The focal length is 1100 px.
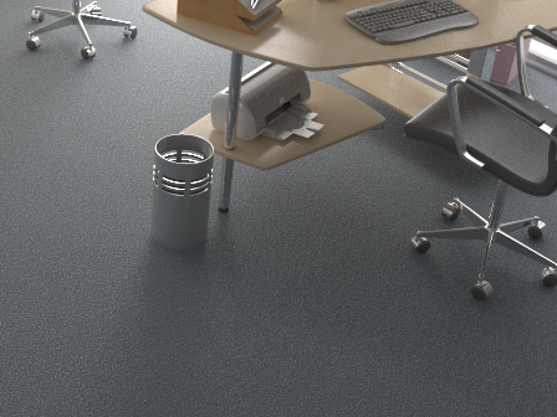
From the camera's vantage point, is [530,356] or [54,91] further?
[54,91]

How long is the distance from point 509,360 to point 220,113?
136cm

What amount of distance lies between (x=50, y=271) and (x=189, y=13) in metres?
1.03

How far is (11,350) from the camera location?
3.42 meters

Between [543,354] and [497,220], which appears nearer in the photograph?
[543,354]

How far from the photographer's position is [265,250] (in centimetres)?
403

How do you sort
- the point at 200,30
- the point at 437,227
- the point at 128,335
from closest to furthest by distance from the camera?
1. the point at 128,335
2. the point at 200,30
3. the point at 437,227

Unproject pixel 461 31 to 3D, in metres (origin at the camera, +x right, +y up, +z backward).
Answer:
(0.64, 0.63, -4.01)

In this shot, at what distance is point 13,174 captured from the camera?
14.0 feet

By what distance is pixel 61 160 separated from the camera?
440 cm

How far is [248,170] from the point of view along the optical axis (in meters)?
4.48

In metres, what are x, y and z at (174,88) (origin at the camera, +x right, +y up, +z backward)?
(-0.47, 0.55, -5.01)

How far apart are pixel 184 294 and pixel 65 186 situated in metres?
0.80

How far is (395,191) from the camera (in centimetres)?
446

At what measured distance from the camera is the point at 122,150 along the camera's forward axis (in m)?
4.51

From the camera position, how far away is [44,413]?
3210mm

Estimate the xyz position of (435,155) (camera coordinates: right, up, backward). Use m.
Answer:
(0.66, 0.22, -4.73)

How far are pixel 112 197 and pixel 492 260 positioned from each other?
1439mm

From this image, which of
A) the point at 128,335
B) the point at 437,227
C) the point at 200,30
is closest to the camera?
the point at 128,335

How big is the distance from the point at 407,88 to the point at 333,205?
855 mm

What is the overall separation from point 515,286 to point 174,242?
1219 millimetres

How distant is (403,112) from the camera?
474 centimetres

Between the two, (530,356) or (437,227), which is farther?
(437,227)
